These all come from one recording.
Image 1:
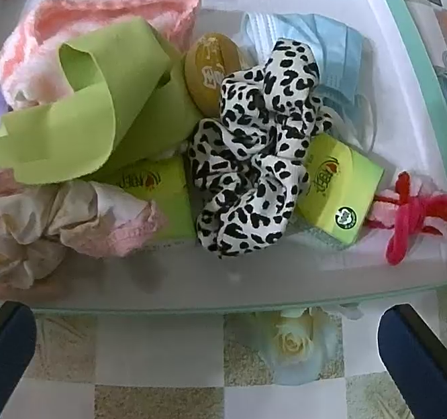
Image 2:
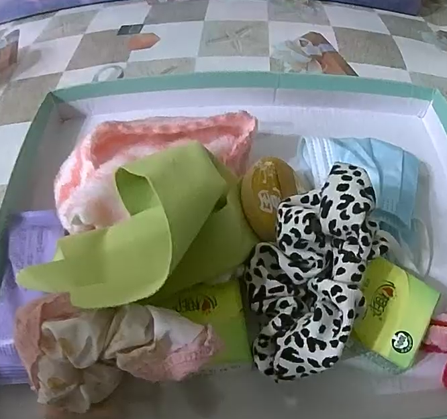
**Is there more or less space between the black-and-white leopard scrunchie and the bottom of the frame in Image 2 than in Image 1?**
less

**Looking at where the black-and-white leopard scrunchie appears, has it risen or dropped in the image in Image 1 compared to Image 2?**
risen

